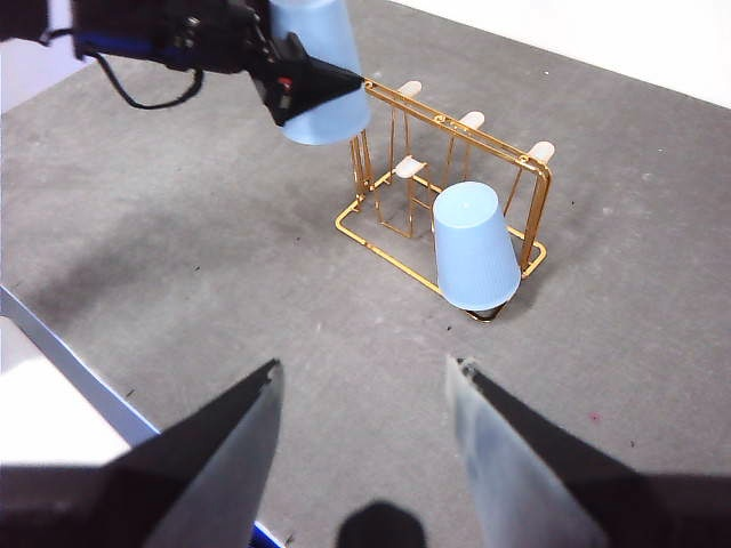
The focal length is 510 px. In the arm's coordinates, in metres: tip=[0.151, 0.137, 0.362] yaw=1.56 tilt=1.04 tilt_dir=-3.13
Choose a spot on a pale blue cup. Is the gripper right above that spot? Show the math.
Pale blue cup: at (478, 273)
Going straight down, the gripper lands: below the picture
Gap right in the picture ≈ 0.089 m
Gap up in the picture ≈ 0.227 m
Picture right, in the arm's axes = (cos(yaw), sin(yaw)) = (cos(1.56), sin(1.56)) = (0.011, 1.000)
Picture up, in the arm's axes = (-sin(yaw), cos(yaw)) = (-1.000, 0.011)
Move = gap right * picture right + gap up * picture up = 0.089 * (0.011, 1.000) + 0.227 * (-1.000, 0.011) = (-0.226, 0.091) m
New position = tip + move = (0.151, 0.137) + (-0.226, 0.091) = (-0.075, 0.228) m
Length of the move = sqrt((-0.226)^2 + 0.091^2) = 0.244 m
Lined up (within 0.02 m)? 0.244 >= 0.02, so no
